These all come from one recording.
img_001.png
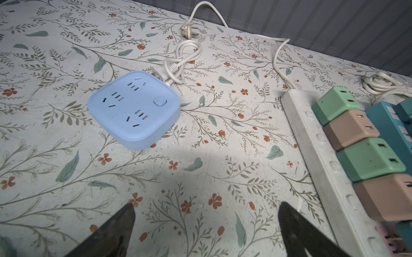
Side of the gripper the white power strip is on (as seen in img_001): right
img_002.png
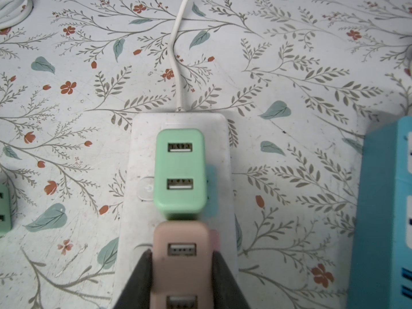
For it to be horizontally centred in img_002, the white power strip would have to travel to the right.
